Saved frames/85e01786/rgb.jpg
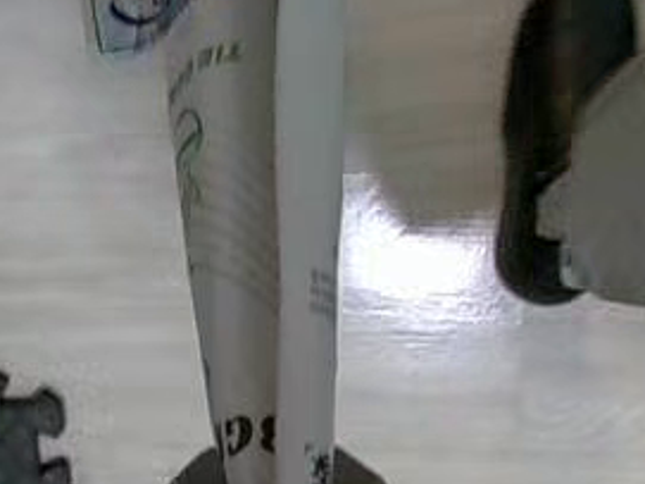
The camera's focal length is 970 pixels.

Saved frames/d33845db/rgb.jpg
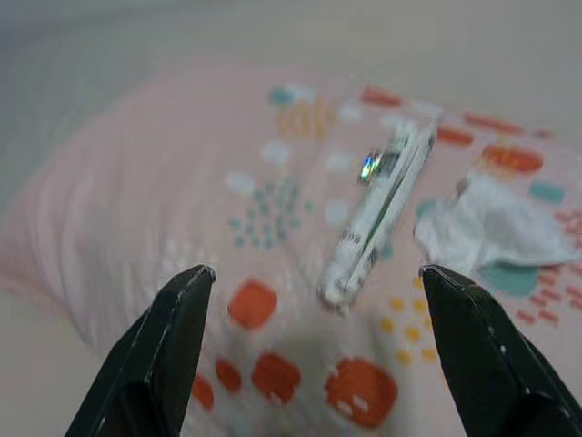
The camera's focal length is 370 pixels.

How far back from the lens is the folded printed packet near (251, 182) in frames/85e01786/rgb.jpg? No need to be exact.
It's about 8 centimeters away.

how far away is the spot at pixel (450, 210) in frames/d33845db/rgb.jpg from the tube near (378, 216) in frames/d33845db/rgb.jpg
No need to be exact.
Roughly 4 centimeters.

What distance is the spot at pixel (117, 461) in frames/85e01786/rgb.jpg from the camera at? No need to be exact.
I'd estimate 61 centimeters.

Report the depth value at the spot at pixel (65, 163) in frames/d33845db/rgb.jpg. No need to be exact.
36 centimeters, roughly.

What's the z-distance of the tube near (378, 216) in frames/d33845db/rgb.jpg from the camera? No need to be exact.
It's 23 centimeters away.

